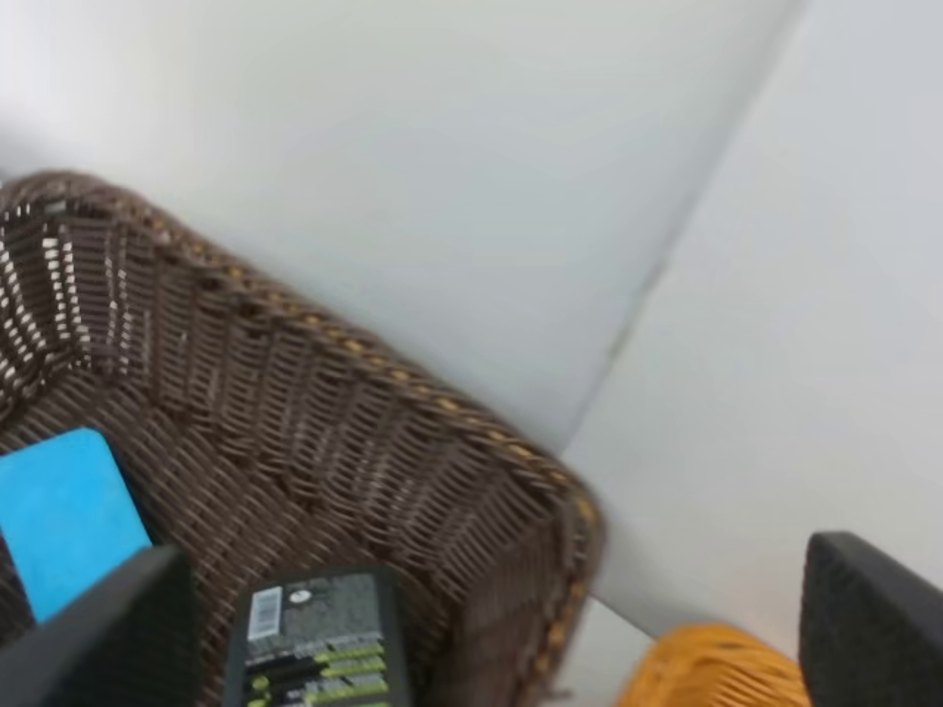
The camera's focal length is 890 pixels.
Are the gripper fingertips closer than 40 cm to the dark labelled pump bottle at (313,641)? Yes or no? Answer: Yes
